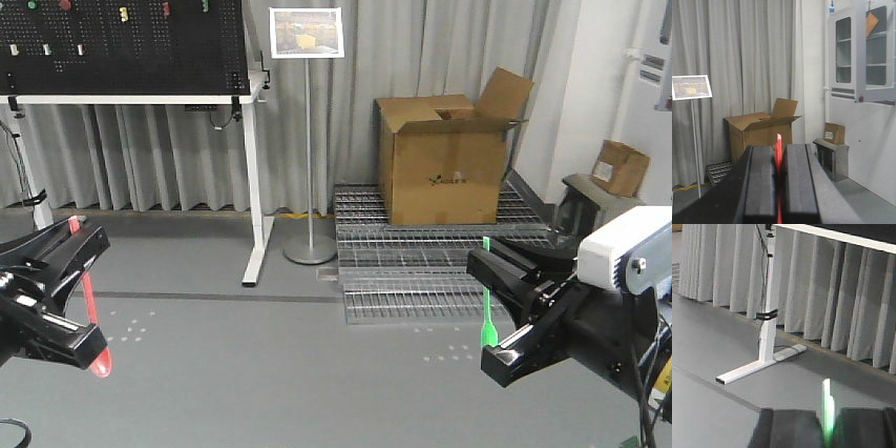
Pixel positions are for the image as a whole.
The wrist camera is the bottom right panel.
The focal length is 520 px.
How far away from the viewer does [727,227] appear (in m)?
3.316

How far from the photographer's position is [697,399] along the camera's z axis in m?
2.375

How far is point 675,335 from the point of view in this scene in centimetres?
305.5

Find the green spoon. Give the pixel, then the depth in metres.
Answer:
(828, 409), 0.120 metres

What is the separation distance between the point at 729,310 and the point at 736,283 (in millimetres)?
231

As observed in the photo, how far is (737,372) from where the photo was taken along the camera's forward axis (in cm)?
261.6

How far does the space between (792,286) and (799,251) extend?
0.213 m

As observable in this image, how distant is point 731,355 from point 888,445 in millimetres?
2751

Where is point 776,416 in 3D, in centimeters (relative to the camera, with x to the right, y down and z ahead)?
(-0.2, 1.8, 11.8)

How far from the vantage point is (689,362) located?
271.8cm

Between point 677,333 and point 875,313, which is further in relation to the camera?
point 677,333

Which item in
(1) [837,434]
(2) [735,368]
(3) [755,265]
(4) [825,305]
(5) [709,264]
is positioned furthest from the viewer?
(5) [709,264]

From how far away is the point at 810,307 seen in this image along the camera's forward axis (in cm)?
299.7

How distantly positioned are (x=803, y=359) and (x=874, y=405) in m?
0.611

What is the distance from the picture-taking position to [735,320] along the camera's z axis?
3.352 m

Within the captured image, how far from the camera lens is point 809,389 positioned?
8.325 feet

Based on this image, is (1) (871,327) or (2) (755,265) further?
(2) (755,265)

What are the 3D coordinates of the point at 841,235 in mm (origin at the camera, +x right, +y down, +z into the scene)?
(223, -386, 1973)
